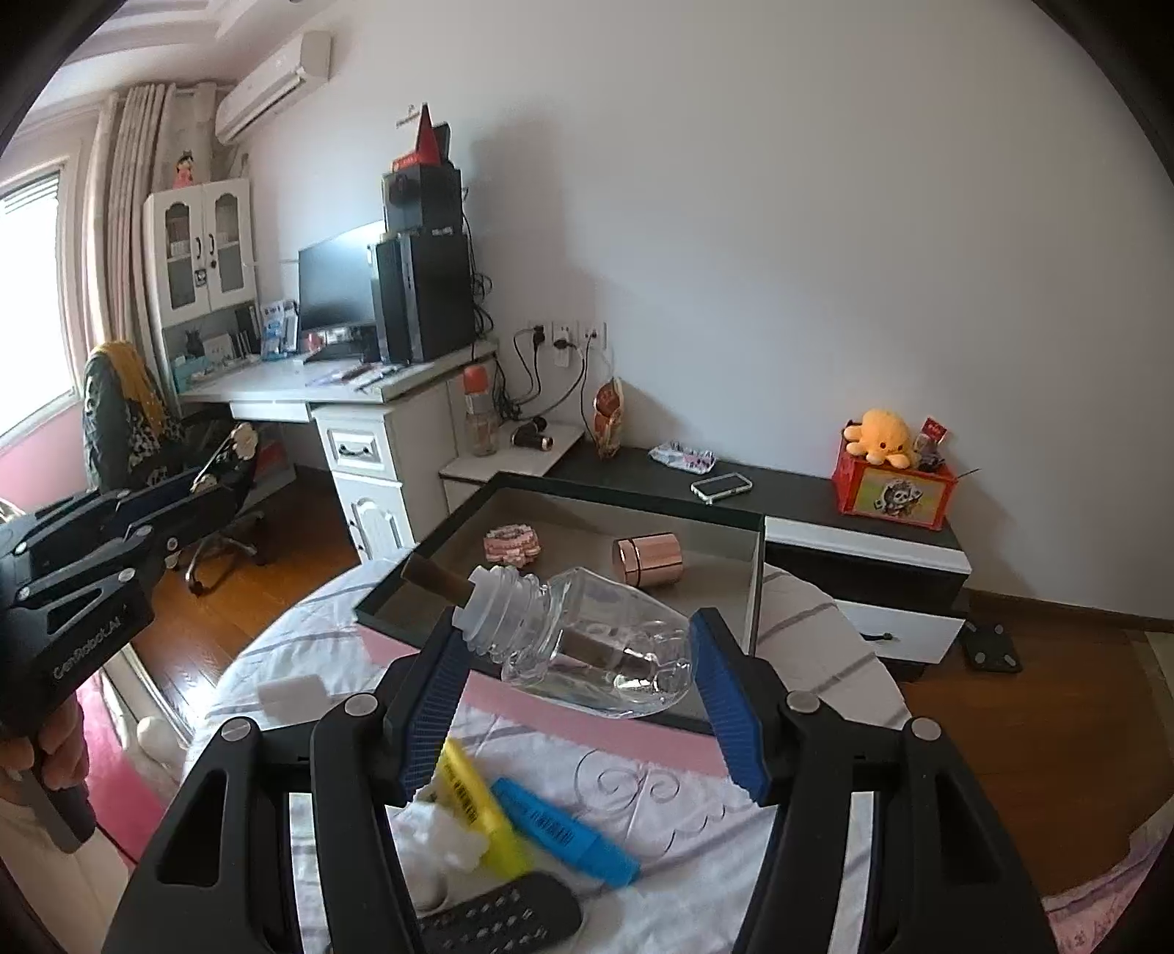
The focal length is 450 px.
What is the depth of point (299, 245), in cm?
147.1
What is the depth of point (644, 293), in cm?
114.6
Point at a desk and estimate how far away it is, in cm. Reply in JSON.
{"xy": [351, 397], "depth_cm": 98.8}
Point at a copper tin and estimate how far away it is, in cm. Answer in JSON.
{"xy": [649, 558], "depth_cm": 36.2}
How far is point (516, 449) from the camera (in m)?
1.300
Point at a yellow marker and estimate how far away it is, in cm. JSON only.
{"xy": [469, 800], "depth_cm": 21.1}
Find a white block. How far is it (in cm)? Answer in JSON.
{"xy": [289, 698], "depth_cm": 23.6}
